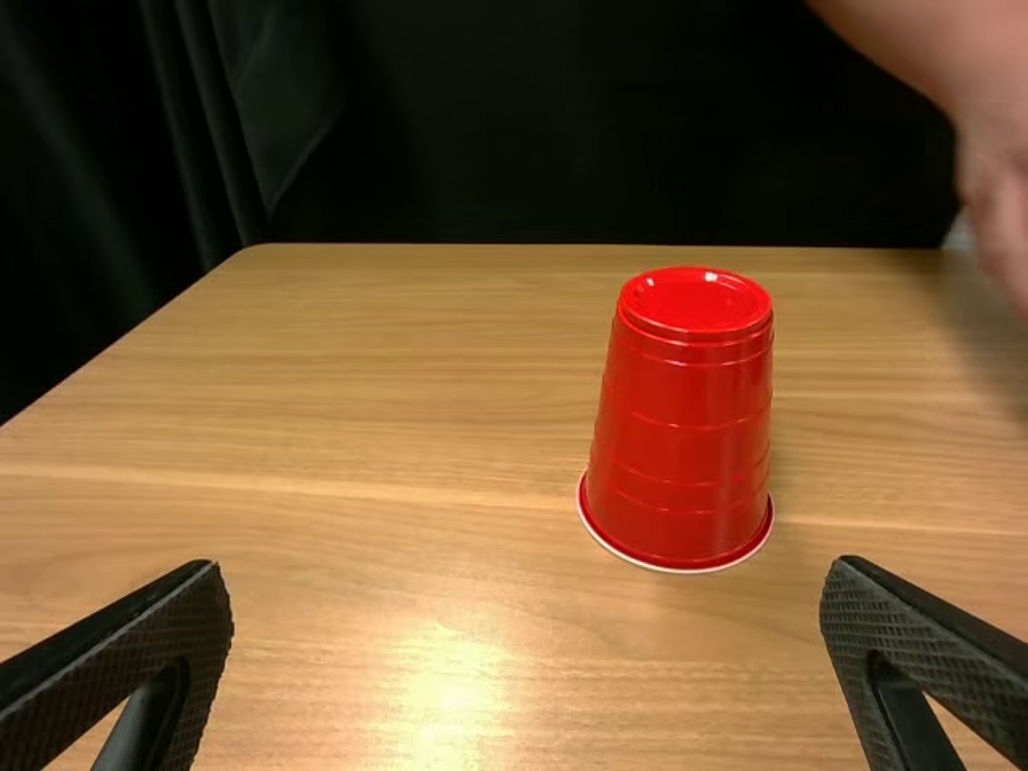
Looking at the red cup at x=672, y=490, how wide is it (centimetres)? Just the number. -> 7.0
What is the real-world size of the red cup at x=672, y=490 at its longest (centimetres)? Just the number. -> 13.3
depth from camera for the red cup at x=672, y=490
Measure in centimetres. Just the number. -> 25.8
